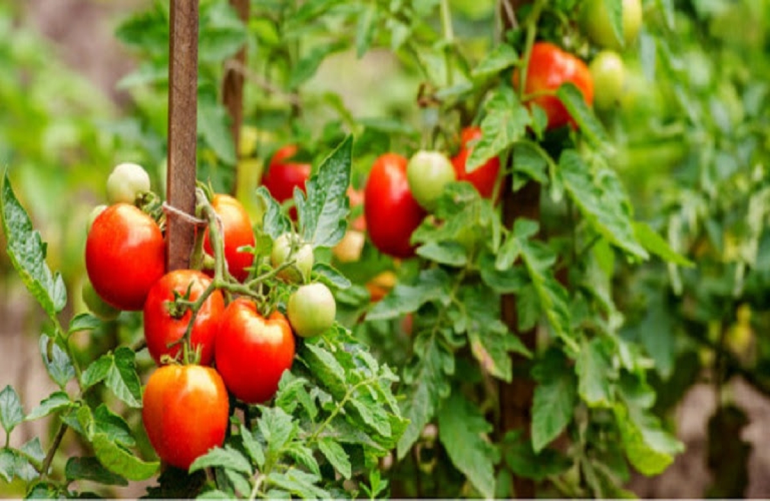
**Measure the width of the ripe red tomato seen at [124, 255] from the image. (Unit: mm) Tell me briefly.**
roughly 53 mm

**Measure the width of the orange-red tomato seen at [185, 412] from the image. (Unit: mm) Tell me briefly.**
About 54 mm, judging by the image.

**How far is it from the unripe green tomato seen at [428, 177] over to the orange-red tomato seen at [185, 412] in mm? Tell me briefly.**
Looks like 378 mm.

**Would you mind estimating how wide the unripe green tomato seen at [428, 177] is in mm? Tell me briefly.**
About 41 mm, judging by the image.

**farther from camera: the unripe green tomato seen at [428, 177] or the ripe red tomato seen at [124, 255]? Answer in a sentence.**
It would be the unripe green tomato.

